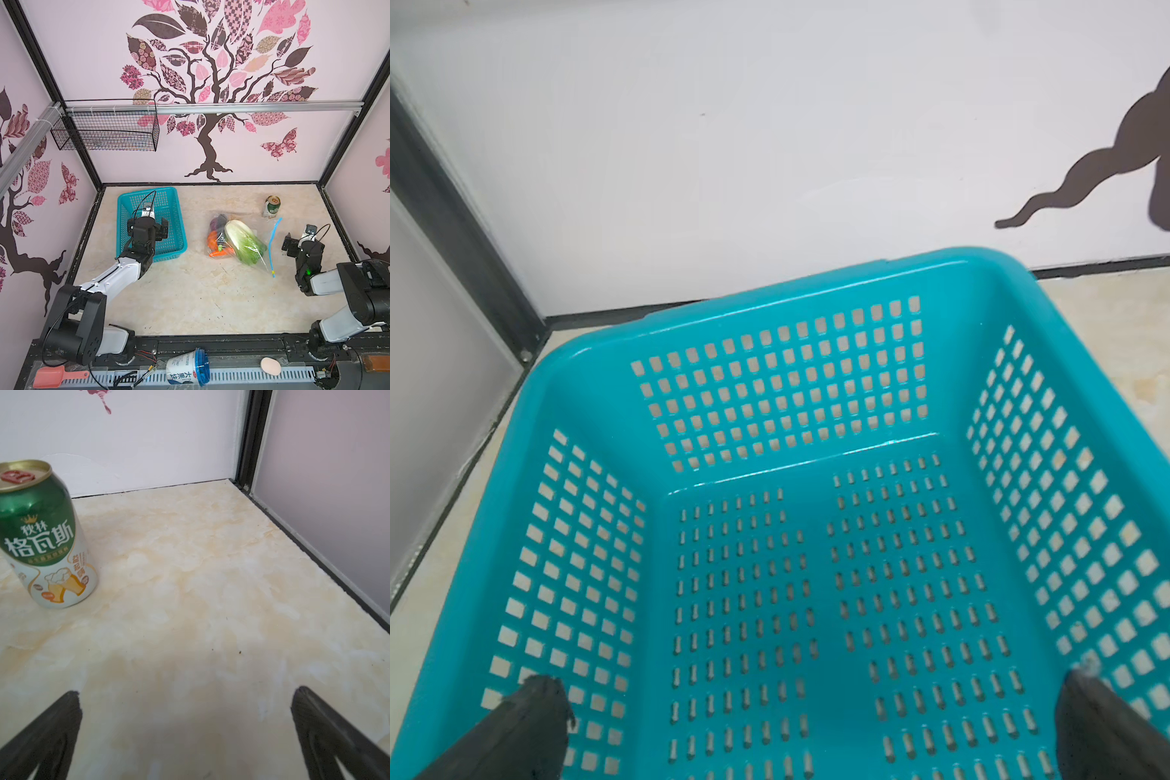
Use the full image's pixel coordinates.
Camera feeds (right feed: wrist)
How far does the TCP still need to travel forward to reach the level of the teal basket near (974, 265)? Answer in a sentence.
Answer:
The along-axis distance from the fingertips to the teal basket near (974, 265) works out to 20.8 cm.
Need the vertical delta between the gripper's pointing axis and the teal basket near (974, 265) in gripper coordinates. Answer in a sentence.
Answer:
In the end effector's frame, the teal basket near (974, 265)'s up/down displacement from the approach line is 3.4 cm up.
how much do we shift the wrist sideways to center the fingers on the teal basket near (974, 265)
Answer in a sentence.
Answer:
The TCP must translate sideways to align with the teal basket near (974, 265), by 9.3 cm to the right.
